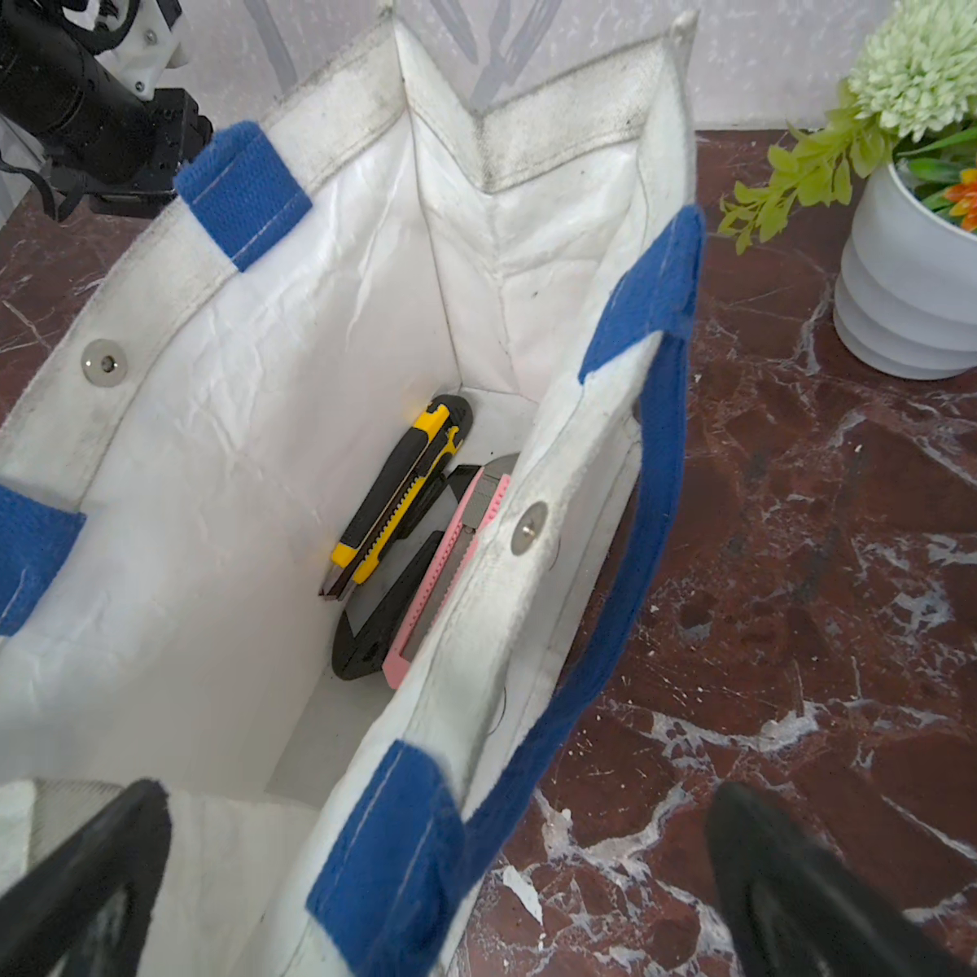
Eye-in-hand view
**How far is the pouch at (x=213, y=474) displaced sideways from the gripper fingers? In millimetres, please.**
left by 95

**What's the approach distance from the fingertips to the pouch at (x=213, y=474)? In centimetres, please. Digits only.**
15

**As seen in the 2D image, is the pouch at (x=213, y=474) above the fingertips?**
yes

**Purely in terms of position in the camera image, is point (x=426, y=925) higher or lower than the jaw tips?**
lower

